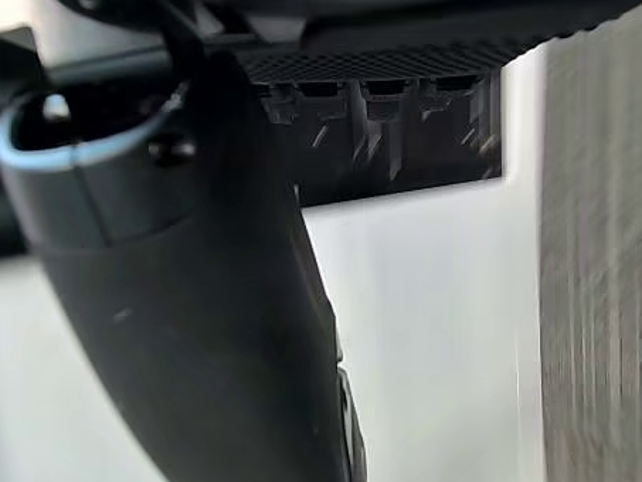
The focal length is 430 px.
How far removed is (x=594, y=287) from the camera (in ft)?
1.99

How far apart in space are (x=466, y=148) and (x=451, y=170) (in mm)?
43

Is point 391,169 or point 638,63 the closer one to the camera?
point 391,169

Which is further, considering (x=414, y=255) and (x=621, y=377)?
(x=621, y=377)

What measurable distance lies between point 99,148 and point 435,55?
4.7 cm

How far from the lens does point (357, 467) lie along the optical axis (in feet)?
0.31

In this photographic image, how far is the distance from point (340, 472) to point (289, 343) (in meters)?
0.03

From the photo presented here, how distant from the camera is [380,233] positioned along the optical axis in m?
0.39

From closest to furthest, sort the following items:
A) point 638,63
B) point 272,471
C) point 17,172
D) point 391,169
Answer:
1. point 17,172
2. point 272,471
3. point 391,169
4. point 638,63

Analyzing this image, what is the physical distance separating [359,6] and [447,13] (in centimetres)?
1.1

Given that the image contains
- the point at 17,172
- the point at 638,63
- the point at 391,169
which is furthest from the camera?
the point at 638,63

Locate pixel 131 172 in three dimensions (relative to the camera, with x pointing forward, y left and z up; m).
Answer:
(0.044, 0.019, 0.007)

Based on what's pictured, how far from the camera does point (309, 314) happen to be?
62 millimetres

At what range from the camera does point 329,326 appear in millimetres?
69

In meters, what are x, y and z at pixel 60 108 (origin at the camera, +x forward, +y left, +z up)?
(0.052, 0.030, 0.016)

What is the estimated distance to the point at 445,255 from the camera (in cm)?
46.4

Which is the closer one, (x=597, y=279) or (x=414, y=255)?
(x=414, y=255)

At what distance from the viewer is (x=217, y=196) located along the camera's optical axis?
0.05 m

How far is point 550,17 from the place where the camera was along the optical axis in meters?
0.05

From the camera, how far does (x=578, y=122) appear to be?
0.58 metres

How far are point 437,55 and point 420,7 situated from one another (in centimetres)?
1.6

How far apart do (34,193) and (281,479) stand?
5.1cm

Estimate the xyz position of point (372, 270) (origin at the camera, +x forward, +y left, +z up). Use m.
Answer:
(0.384, -0.046, -0.026)
